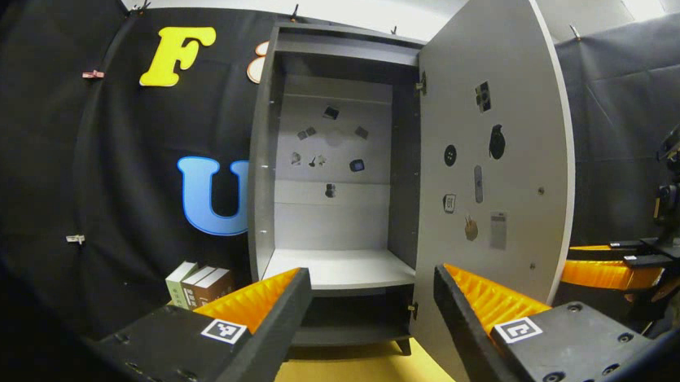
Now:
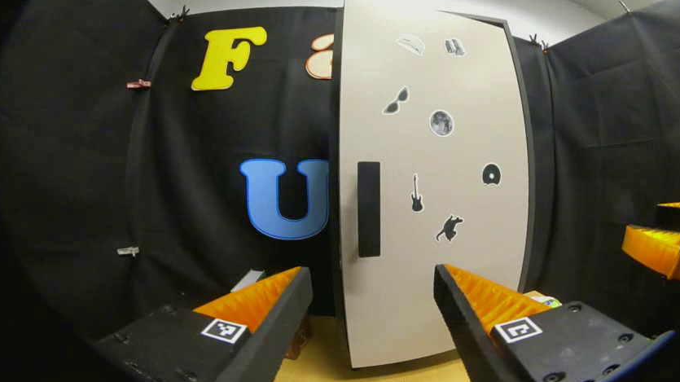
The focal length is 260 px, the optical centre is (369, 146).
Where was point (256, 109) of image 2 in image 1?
[198, 108]
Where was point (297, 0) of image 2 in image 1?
[251, 3]
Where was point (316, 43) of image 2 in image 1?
[259, 48]
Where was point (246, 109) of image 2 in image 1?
[188, 108]
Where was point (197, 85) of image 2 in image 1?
[145, 80]
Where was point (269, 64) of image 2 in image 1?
[214, 65]
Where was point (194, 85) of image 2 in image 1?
[142, 80]
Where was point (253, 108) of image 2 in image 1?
[195, 107]
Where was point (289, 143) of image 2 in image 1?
[224, 143]
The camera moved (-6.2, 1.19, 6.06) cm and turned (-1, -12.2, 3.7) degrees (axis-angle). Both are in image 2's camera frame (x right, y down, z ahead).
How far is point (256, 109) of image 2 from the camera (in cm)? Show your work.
Same point in image 1: (198, 108)
Lens distortion: too large to triangulate
Estimated depth ≈ 88.4 cm
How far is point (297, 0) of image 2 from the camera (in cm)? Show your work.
Same point in image 1: (251, 3)
Lens distortion: too large to triangulate
Estimated depth ≈ 106.6 cm
